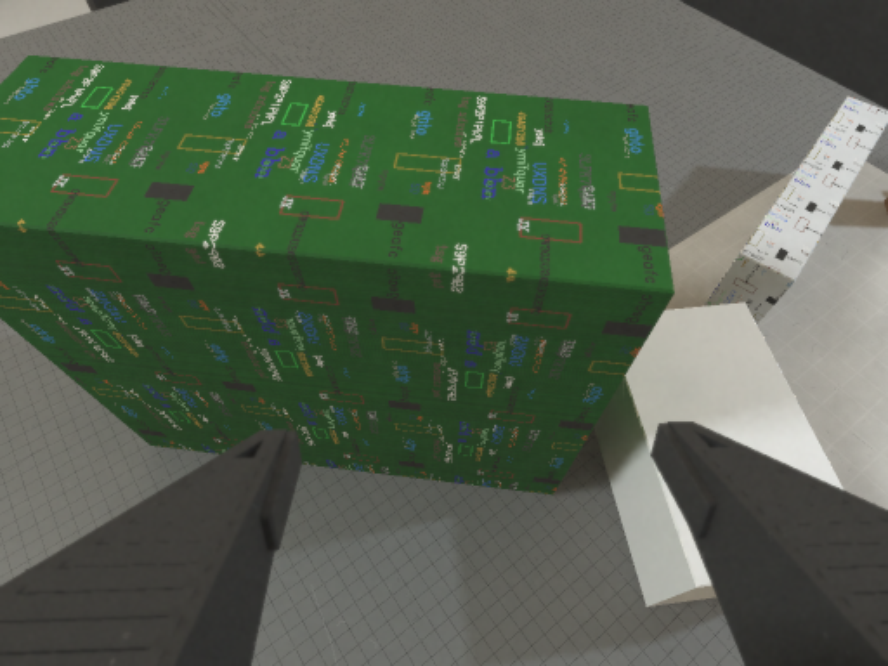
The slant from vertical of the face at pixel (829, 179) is 90 degrees.
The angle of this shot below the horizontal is 57 degrees.
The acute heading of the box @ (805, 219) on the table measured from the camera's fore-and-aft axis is 38 degrees.
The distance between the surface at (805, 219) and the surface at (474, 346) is 28.1 cm.
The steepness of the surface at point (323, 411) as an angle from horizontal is 90 degrees.
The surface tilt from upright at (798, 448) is 90 degrees.
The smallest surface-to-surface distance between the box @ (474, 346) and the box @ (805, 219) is 11.0 cm.
